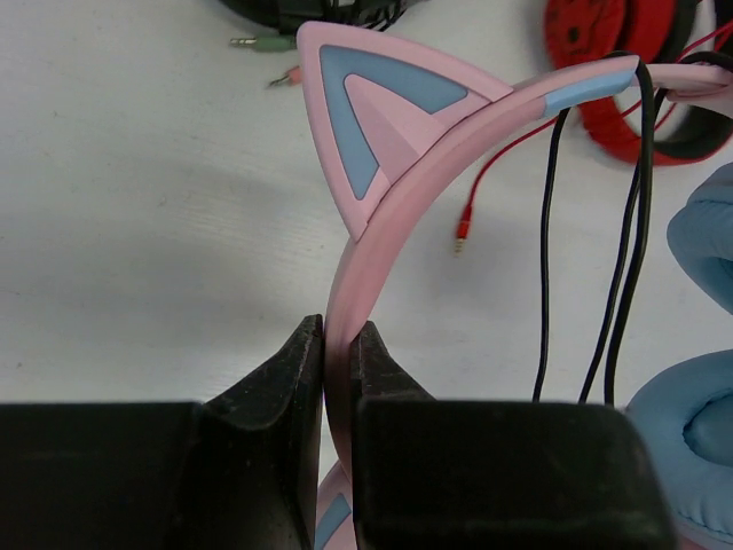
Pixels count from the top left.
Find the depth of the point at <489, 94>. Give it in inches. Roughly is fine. 4 in
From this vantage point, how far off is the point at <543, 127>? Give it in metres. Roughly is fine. 0.31 m
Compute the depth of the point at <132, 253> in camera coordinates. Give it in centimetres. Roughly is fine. 25 cm
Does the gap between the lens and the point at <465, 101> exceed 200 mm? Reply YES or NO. NO
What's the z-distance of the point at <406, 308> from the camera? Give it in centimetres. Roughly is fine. 30 cm
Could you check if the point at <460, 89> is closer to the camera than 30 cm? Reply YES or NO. YES
